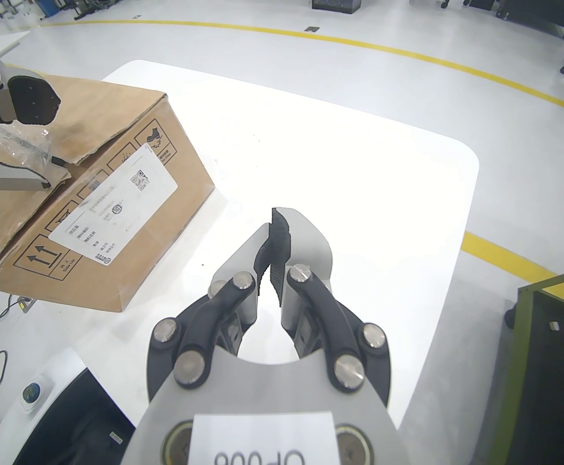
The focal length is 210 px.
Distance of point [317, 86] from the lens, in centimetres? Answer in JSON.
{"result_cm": 146}
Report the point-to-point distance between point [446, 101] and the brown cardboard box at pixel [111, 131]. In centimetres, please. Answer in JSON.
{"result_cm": 182}
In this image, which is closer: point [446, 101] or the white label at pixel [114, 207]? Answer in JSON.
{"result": "white label at pixel [114, 207]"}
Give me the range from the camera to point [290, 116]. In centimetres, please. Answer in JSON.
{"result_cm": 43}
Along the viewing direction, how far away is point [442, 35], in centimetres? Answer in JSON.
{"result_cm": 166}
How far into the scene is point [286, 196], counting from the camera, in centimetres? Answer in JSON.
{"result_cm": 34}
